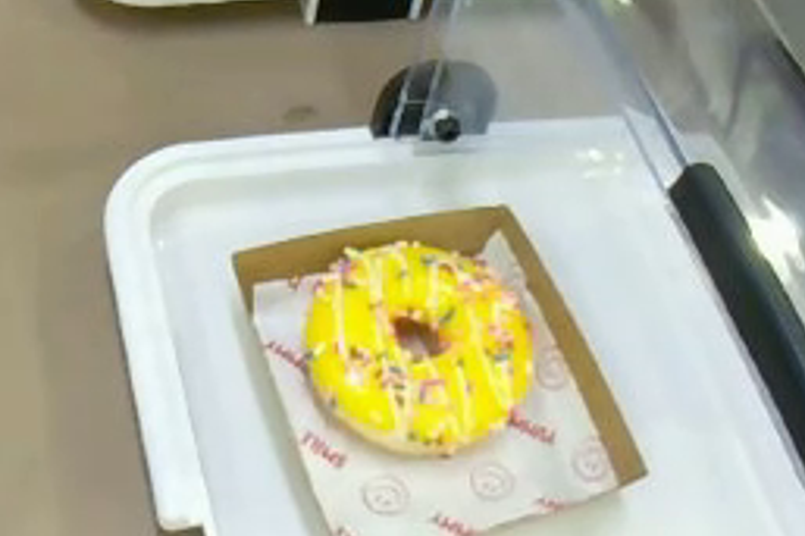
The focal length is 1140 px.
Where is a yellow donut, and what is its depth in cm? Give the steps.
Position in the image: (421, 349)
Endpoints: (305, 347), (530, 347)
Apparent span = 530 − 305 = 225 px
Physical span ≈ 9.2 cm
Distance = focal length × physical span / apparent span = 1140 × 9.2 / 225 = 46.6 cm
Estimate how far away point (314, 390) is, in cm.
44.4
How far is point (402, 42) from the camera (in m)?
0.595
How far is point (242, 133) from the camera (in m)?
0.540
